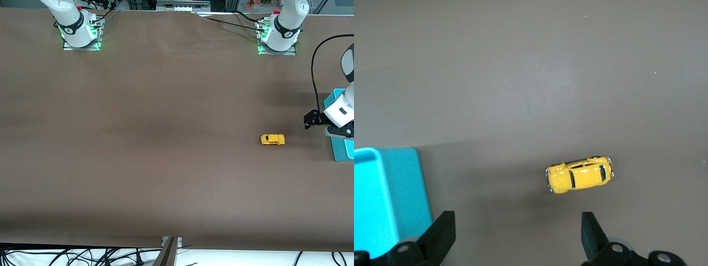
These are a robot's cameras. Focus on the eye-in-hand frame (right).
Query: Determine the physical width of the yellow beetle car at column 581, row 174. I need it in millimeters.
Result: 44
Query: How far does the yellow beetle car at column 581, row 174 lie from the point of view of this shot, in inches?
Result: 13.2
